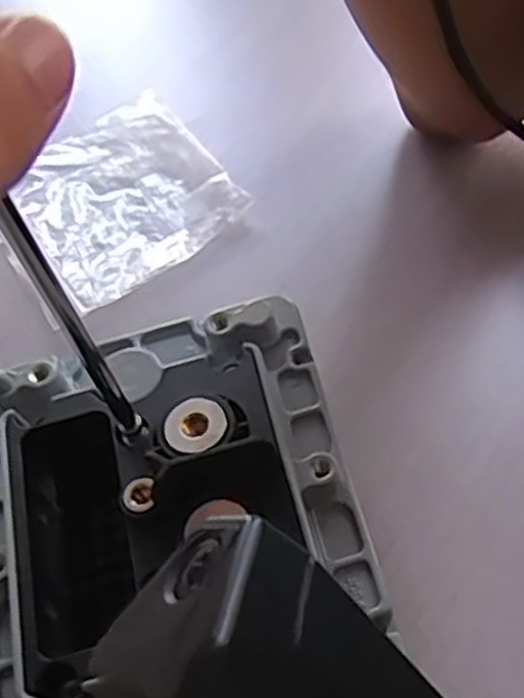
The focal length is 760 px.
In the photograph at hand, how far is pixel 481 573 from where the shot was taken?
0.244m

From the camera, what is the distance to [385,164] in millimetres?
369

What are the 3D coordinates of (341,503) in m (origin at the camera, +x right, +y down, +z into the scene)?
(0.024, 0.046, 0.224)

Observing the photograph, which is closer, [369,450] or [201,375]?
[201,375]

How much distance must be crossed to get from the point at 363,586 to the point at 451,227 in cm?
18.6

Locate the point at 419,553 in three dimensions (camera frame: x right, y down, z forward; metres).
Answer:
(0.054, 0.070, 0.251)

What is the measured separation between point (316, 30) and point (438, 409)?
0.794ft

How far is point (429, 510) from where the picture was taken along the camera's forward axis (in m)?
0.259

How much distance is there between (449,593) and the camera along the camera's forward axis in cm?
24.2

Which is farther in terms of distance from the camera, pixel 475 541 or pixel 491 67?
pixel 491 67

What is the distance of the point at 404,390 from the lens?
0.295 meters

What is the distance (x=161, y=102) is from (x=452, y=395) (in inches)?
8.62

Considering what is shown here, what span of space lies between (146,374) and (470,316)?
0.140 m

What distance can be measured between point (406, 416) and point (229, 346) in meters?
0.075

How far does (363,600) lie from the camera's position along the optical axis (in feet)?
0.678

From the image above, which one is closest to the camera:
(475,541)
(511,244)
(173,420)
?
(173,420)

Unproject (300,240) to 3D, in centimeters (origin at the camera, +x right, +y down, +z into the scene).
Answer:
(1.8, -4.8, 34.9)

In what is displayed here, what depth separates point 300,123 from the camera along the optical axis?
393 mm

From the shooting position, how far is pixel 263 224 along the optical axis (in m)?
0.355

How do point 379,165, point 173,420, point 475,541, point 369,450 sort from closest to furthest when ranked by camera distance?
point 173,420
point 475,541
point 369,450
point 379,165

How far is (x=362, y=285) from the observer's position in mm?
329

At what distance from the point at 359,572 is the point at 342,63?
29.0 cm
